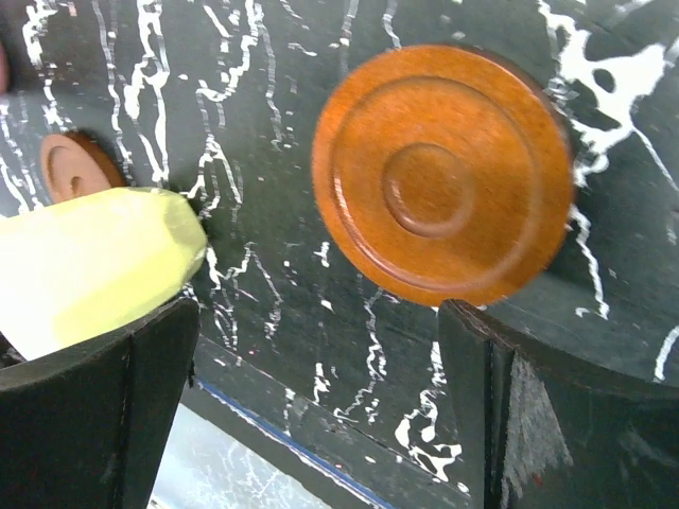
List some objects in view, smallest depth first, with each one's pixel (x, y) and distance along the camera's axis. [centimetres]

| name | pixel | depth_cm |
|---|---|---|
| small brown wooden disc | [440, 173] | 16.7 |
| small brown wooden disc | [72, 165] | 32.4 |

